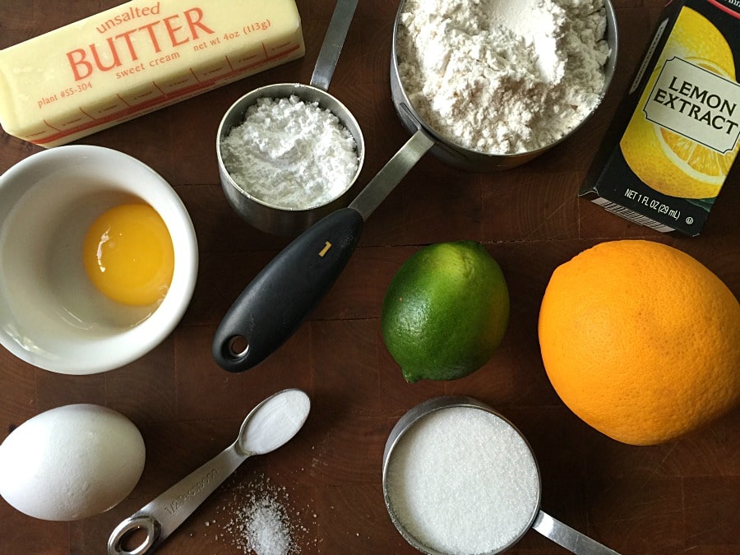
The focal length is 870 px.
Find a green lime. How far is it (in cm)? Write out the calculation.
Location: (445, 312)
Opposite edges: (412, 381), (478, 242)
Size in the image = sqrt((478 - 412)^2 + (381 - 242)^2) = 154 px
Real size ≈ 5.9 cm
Distance = focal length * real size / size in the image = 870 * 5.9 / 154 = 33.3 cm
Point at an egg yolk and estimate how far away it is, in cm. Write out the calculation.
Location: (130, 255)
Opposite edges: (118, 205), (141, 305)
Size in the image = sqrt((141 - 118)^2 + (305 - 205)^2) = 103 px
Real size ≈ 4.2 cm
Distance = focal length * real size / size in the image = 870 * 4.2 / 103 = 35.5 cm
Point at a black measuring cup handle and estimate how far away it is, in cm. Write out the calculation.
Location: (286, 292)
Opposite edges: (220, 366), (357, 211)
Size in the image = sqrt((357 - 220)^2 + (366 - 211)^2) = 207 px
Real size ≈ 7.7 cm
Distance = focal length * real size / size in the image = 870 * 7.7 / 207 = 32.4 cm
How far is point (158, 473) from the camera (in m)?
0.375
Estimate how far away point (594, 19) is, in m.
0.348
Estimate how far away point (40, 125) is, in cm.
34.9
